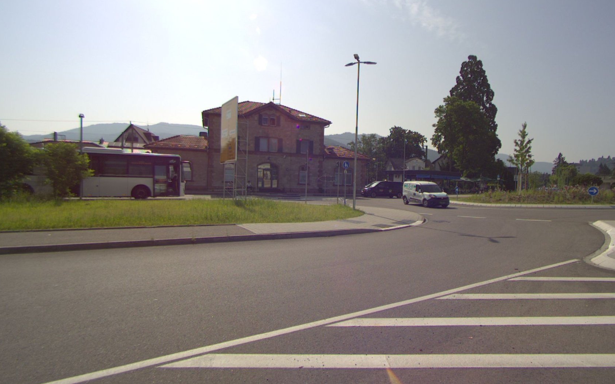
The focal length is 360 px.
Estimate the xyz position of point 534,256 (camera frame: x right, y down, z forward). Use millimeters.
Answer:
(5130, 1395, 7944)

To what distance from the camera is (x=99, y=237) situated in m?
9.23

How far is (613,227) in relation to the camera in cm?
1257

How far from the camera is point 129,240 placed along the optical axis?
30.4ft

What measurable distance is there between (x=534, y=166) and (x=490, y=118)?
124ft

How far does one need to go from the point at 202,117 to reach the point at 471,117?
146 ft

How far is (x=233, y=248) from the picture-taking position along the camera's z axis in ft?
28.7

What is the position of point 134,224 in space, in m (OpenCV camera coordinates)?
(-5.22, 0.95, 11.18)

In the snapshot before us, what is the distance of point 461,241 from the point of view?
9980 mm

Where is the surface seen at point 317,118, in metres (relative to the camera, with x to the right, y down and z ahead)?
(1.22, -8.75, 44.72)

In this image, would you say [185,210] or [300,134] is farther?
[300,134]

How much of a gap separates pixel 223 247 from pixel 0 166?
14499 mm

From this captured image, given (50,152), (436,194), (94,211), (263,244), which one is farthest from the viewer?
(436,194)

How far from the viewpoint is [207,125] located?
42.0m

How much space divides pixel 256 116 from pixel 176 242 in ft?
116

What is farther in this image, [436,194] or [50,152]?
[436,194]

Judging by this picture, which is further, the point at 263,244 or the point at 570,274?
the point at 263,244

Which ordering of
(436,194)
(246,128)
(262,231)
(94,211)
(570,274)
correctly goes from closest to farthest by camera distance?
1. (570,274)
2. (262,231)
3. (94,211)
4. (436,194)
5. (246,128)

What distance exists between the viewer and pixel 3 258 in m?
7.21

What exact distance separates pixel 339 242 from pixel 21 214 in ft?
31.9

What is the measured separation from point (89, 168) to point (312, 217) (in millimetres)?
12541

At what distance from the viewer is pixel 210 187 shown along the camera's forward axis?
4084cm

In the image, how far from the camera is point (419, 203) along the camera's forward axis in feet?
84.5
